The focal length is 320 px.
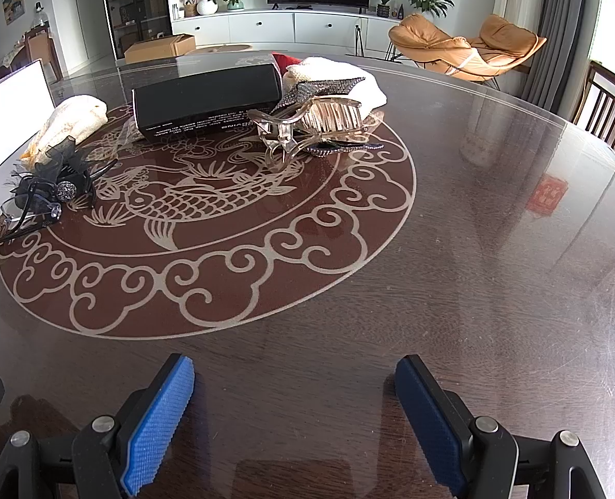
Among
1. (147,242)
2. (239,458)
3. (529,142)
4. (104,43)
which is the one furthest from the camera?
(104,43)

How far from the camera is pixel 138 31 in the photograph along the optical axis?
242.6 cm

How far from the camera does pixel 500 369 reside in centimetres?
12.3

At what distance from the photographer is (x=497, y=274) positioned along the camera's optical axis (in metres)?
0.162

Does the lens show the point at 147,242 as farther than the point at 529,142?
No

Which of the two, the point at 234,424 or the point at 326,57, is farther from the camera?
the point at 326,57

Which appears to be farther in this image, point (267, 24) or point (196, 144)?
point (267, 24)

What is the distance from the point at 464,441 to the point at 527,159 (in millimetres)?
320

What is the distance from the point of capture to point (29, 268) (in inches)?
5.88

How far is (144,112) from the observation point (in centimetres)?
18.1

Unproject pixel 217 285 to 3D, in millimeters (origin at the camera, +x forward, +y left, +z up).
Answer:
(150, 44, -17)

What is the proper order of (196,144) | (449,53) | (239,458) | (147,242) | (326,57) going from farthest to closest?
(449,53) → (326,57) → (196,144) → (147,242) → (239,458)

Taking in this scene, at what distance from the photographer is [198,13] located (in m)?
2.318

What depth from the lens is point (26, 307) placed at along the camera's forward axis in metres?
0.131

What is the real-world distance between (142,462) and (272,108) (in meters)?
0.218

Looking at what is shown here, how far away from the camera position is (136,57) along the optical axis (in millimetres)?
2264

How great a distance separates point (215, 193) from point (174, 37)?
118.47 inches

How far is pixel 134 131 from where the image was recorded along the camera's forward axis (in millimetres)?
263

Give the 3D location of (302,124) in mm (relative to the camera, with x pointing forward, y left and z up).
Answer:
(195, 3, 81)

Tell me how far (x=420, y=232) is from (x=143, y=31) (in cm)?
368.4

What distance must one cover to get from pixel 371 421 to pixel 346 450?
0.049ft

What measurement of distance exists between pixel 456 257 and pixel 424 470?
0.383 feet

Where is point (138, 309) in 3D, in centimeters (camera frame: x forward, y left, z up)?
(13.7, 8.2, -2.8)
